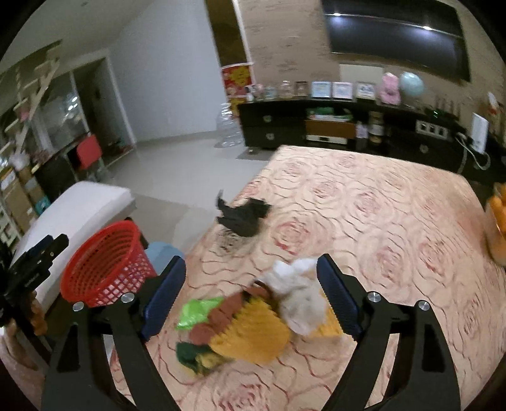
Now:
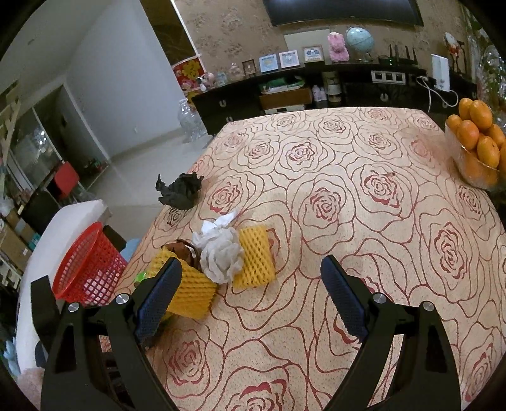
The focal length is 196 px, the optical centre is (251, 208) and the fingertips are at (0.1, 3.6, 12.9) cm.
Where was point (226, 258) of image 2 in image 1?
[317, 312]
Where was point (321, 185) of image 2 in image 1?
[386, 243]
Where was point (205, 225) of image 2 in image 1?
[279, 265]
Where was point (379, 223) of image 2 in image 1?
[428, 288]
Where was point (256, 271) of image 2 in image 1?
[336, 324]
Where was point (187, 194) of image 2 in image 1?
[253, 223]
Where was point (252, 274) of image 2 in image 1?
[331, 326]
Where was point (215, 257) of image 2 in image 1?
[306, 310]
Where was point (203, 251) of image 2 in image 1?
[289, 300]
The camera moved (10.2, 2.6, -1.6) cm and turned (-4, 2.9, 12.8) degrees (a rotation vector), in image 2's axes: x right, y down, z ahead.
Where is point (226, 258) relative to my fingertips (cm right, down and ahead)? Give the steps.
Match in image 1: (317, 312)
Lens distortion: too large to triangulate
Estimated depth ≈ 19.5 cm
Right of the camera ≈ -2.6 cm
Down from the camera ≈ 5.1 cm
From the fingertips = (right, down, depth) − fingertips = (-2.6, 5.1, 19.5) − (0.1, 3.6, 12.9) = (-2.7, 1.5, 6.6) cm
Between the fingers? no
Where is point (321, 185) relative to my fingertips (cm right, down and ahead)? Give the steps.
Match in image 1: (386, 243)
Lens distortion: too large to triangulate
Estimated depth ≈ 28.4 cm
Right of the camera ≈ 10.8 cm
Down from the camera ≈ -3.5 cm
From the fingertips = (right, down, depth) − fingertips = (10.8, -3.5, 28.4) − (0.1, 3.6, 12.9) = (10.7, -7.1, 15.5) cm
Between the fingers? no
